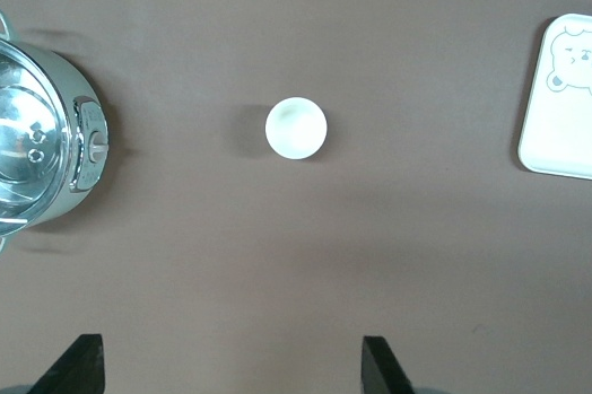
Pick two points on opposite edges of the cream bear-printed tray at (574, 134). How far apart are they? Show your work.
Real size ≈ 22.8 cm
Opposite edges: (567, 14), (567, 176)
Apparent size = 176 − 14 = 162 px
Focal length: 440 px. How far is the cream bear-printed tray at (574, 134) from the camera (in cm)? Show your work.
Depth = focal length × real size ÷ apparent size = 440 × 22.8 ÷ 162 = 61.9 cm
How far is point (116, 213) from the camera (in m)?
0.655
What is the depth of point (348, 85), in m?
0.625
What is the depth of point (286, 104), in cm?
55.4
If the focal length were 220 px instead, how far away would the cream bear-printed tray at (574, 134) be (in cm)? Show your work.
Depth = focal length × real size ÷ apparent size = 220 × 22.8 ÷ 162 = 31.0 cm
